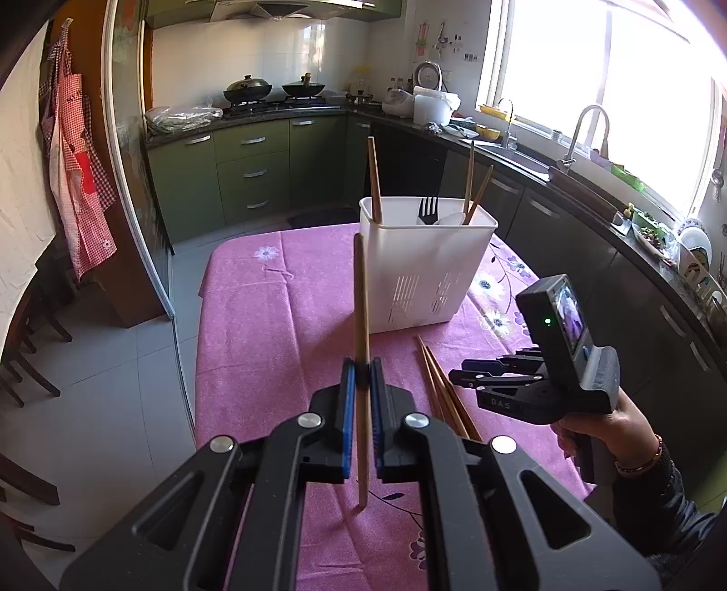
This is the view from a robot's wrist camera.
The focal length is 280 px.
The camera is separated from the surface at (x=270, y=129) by 1387 mm.
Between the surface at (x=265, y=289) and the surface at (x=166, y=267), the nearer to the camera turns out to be the surface at (x=265, y=289).
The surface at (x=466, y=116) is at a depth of 1401 mm.
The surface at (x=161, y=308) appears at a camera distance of 1153 mm.
